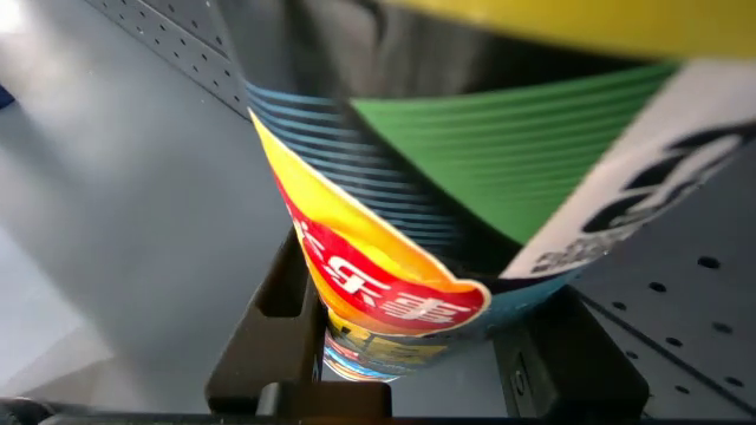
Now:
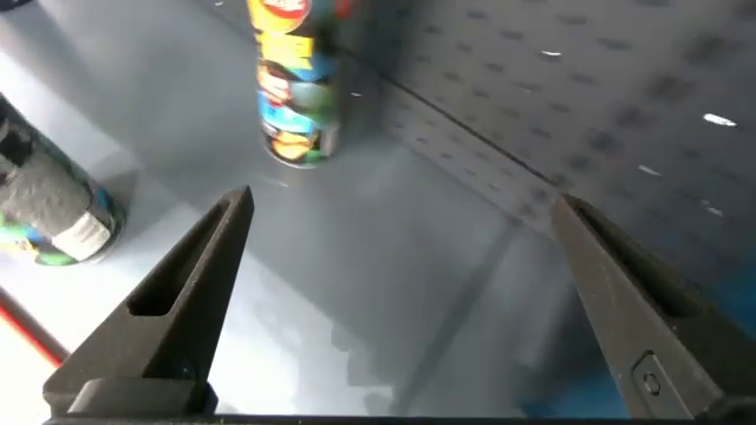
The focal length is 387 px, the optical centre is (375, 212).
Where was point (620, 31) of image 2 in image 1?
out of view
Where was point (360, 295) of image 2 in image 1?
out of view
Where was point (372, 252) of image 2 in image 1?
out of view
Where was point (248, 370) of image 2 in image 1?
out of view
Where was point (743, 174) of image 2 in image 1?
out of view
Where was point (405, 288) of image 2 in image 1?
out of view
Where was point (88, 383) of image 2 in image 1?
on the gripper
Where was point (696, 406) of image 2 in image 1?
on the gripper
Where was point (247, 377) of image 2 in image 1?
out of view
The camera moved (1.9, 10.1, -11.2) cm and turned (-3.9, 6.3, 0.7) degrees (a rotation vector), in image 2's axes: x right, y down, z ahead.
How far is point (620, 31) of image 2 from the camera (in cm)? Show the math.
In image 1: out of view, so can't triangulate
Depth ≈ 18.8 cm
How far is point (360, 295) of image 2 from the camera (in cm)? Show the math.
In image 1: out of view, so can't triangulate
Depth ≈ 30.5 cm
